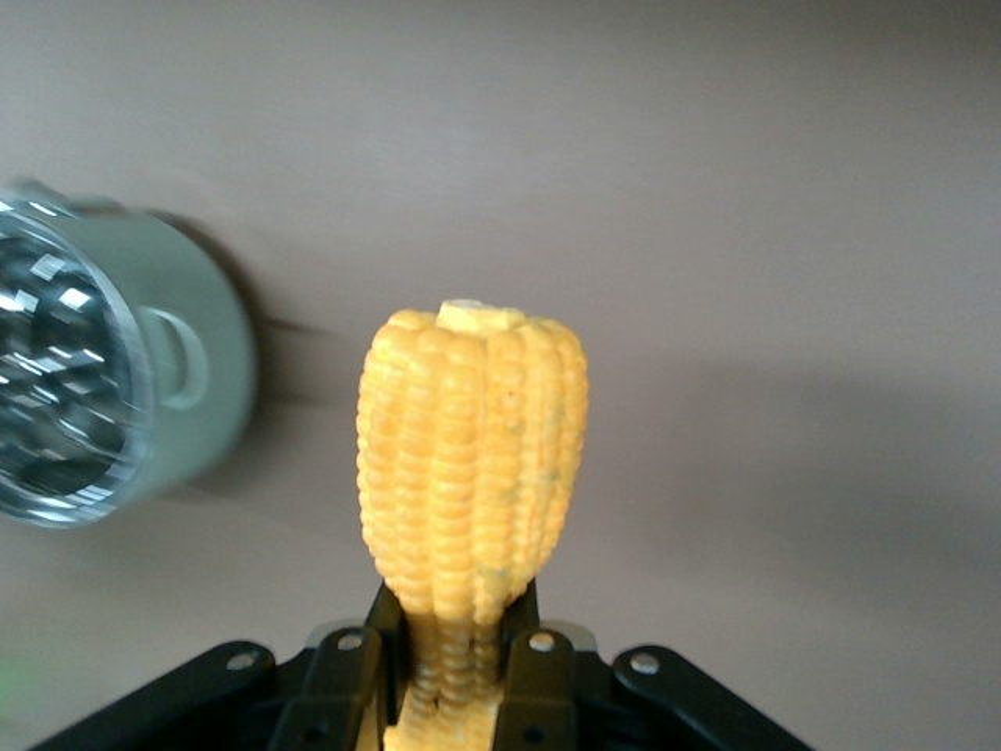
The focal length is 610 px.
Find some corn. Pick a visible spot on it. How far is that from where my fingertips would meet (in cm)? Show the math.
Where the fingertips would meet: pixel (464, 598), depth: about 16.4 cm
Corn: pixel (474, 390), depth: about 11.2 cm
Forward = object depth - fingertip depth = 11.2 - 16.4 = -5.2 cm
Right of the fingertips: about 0.5 cm
Down from the fingertips: about -5.7 cm
Total distance = sqrt(forward^2 + right^2 + down^2) = sqrt((-5.2)^2 + 0.5^2 + (-5.7)^2) = 7.7 cm
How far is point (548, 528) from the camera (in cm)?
12.7
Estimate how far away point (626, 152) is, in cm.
43.5
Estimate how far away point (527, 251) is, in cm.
46.7
